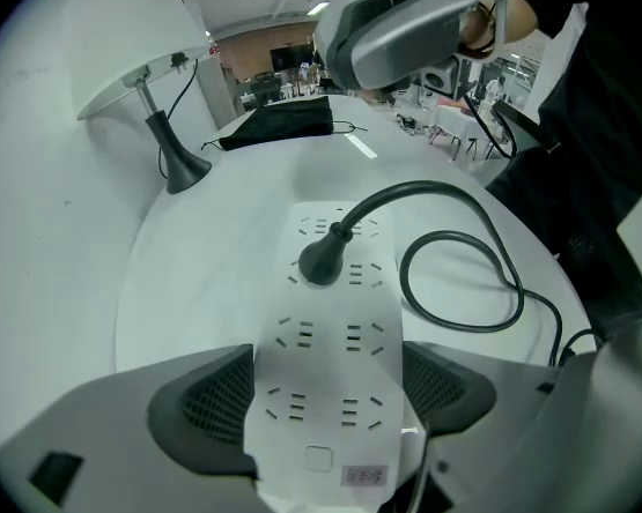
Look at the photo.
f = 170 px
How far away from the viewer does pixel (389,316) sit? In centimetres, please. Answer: 10.4
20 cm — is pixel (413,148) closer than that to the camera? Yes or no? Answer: No
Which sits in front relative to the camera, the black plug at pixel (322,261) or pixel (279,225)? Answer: black plug at pixel (322,261)
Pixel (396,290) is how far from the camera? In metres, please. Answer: 0.112
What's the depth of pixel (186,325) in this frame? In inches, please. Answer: 5.2
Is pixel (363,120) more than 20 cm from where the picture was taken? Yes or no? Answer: Yes
